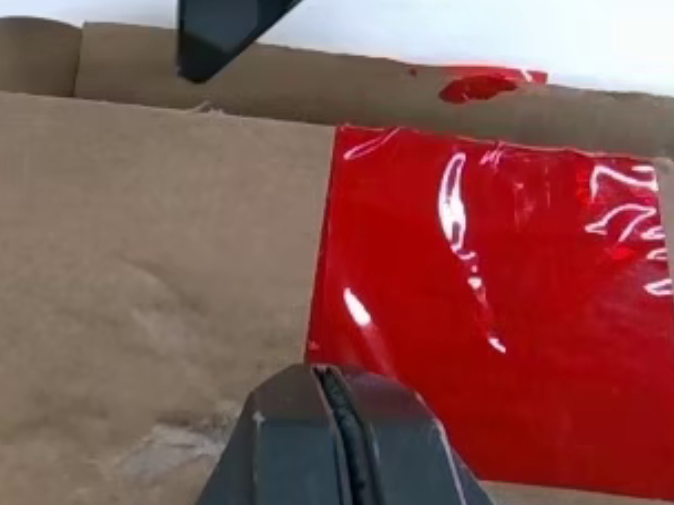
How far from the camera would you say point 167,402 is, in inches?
~4 in.
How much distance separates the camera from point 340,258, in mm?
~119 mm.
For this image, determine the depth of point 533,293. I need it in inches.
~5 in.
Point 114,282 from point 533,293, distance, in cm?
~6 cm.
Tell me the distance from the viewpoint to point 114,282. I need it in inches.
~4 in.
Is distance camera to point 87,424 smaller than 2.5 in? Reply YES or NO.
NO.
